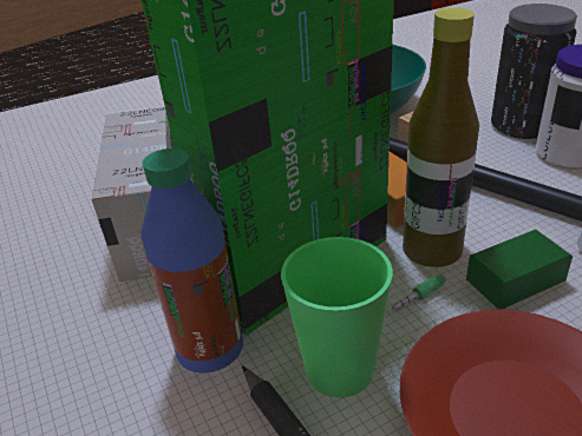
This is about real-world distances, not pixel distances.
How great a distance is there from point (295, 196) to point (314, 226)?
45 mm

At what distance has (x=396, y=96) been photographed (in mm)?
744

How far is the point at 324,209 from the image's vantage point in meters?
0.508

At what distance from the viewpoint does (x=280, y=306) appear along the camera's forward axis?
52.2 centimetres

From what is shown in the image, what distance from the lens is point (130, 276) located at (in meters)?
0.576

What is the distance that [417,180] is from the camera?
0.516m

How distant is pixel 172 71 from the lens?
0.394 meters

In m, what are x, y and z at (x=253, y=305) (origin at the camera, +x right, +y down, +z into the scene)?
(-0.032, 0.074, 0.495)

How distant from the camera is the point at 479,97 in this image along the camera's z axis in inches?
33.72

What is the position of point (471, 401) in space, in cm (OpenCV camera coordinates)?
(13.5, 13.7, 42.8)

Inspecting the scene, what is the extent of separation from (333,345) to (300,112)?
17.3 cm

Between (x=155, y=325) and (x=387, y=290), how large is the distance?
233mm

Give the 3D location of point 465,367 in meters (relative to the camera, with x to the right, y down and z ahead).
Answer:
(0.138, 0.118, 0.453)

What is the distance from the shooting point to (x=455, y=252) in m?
0.555

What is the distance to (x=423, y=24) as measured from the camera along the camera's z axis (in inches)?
44.59
